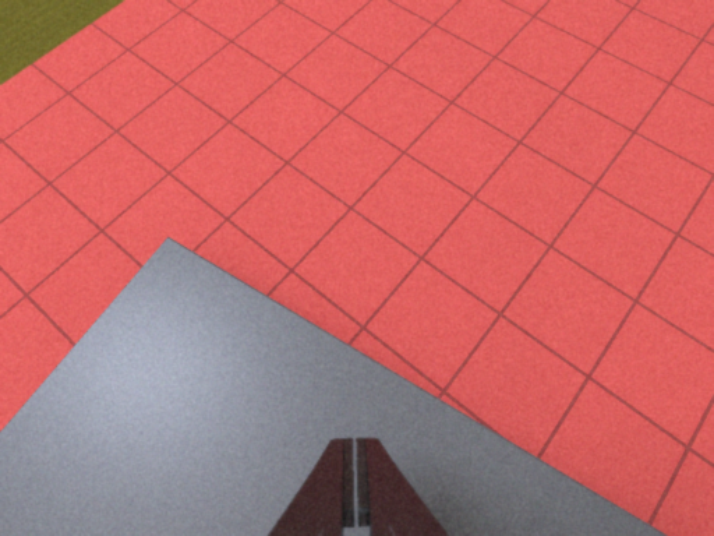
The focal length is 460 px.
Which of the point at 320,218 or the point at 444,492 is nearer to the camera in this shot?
the point at 444,492

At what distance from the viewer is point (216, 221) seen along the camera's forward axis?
0.652 feet

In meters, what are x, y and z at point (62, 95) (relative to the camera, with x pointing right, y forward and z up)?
(-0.148, 0.229, 0.086)

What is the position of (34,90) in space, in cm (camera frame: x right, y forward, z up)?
(-16.3, 23.1, 9.0)

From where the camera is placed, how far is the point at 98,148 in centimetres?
21.6

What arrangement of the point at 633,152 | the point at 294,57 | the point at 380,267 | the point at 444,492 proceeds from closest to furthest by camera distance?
1. the point at 444,492
2. the point at 380,267
3. the point at 633,152
4. the point at 294,57

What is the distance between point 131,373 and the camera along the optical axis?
0.148 m

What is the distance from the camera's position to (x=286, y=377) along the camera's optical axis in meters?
0.147

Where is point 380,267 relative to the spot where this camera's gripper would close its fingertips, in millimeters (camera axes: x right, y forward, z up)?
(10, 84, 41)

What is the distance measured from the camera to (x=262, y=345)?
0.495 feet

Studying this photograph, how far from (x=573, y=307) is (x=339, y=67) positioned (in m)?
0.160

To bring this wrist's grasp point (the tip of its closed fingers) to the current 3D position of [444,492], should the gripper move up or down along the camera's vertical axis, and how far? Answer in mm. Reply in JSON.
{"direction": "down", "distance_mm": 24}

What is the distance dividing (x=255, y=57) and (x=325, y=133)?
62 mm

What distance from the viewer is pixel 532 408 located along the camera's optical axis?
0.165 m

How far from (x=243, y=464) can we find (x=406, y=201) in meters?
0.122

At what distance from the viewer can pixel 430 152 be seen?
0.211 meters

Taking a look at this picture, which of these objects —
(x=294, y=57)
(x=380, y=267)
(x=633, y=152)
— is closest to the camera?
(x=380, y=267)

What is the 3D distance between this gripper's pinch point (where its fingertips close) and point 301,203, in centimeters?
12.1

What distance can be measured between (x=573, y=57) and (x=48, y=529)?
288 mm

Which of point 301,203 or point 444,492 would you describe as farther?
point 301,203

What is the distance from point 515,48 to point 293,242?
0.511 ft

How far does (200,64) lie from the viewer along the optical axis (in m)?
0.236

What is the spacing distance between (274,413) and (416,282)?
0.077 meters

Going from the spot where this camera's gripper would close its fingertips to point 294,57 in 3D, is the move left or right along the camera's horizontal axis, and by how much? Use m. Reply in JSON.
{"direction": "left", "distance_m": 0.032}

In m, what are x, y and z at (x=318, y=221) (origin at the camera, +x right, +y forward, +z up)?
(-0.017, 0.198, 0.020)

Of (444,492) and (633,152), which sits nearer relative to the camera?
(444,492)

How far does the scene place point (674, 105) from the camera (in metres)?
0.220
